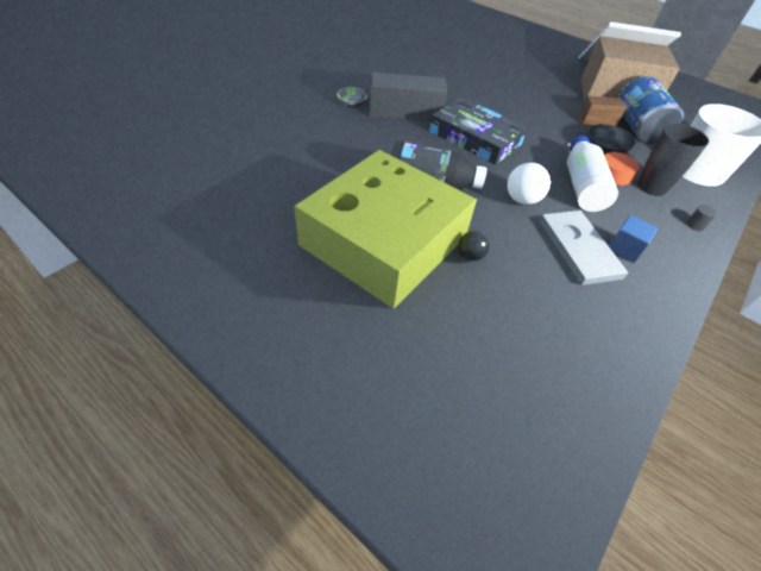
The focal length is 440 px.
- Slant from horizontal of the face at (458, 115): 0°
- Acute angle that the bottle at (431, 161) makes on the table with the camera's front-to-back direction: 81°
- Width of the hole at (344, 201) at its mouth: 3.5 centimeters
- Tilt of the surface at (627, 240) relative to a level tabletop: 89°
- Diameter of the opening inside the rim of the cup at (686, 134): 5.9 centimeters
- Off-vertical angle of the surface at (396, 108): 0°
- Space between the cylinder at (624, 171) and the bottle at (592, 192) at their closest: 0.9 centimeters
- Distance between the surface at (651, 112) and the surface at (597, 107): 8.5 centimeters
